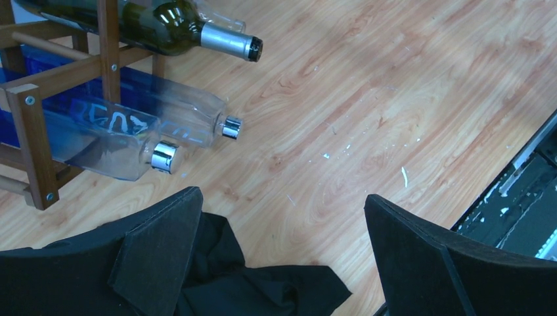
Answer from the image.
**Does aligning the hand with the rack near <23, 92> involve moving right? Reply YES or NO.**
NO

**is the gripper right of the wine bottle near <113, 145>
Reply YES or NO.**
YES

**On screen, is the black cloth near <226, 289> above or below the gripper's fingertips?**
below

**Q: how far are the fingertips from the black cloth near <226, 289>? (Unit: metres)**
~0.260 m

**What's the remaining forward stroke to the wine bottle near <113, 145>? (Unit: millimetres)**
~110 mm

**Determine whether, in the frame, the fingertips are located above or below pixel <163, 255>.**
above

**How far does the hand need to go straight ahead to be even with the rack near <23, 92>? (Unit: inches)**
~3.8 in

